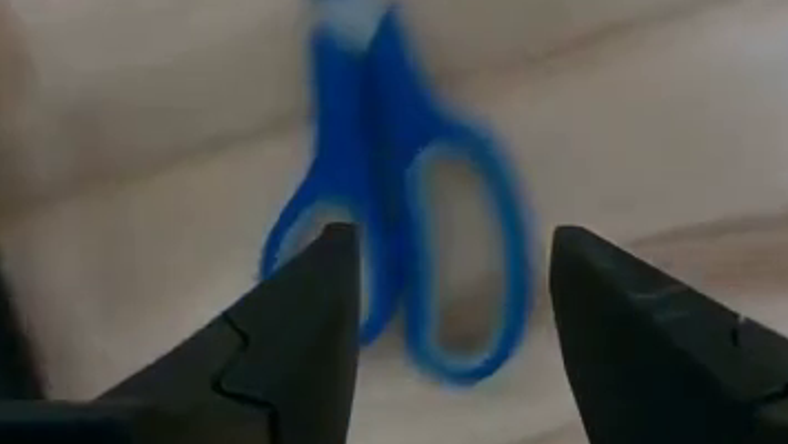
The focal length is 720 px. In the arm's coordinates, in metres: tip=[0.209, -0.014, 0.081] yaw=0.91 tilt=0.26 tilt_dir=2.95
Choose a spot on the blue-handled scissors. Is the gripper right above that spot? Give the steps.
Blue-handled scissors: at (385, 147)
Going straight down, the gripper lands at: (469, 163)
Error right in the picture ≈ -0.021 m
Error up in the picture ≈ 0.005 m
Picture right, in the arm's axes = (cos(yaw), sin(yaw)) = (cos(0.91), sin(0.91)) = (0.614, 0.790)
Picture up, in the arm's axes = (-sin(yaw), cos(yaw)) = (-0.790, 0.614)
Move = error right · picture right + error up · picture up = -0.021 · (0.614, 0.790) + 0.005 · (-0.790, 0.614) = (-0.017, -0.014) m
New position = tip + move = (0.209, -0.014) + (-0.017, -0.014) = (0.192, -0.028) m
Distance to move = √((-0.017)² + (-0.014)²) = 0.022 m
Lined up (within 0.02 m)? 0.022 ≥ 0.02, so no
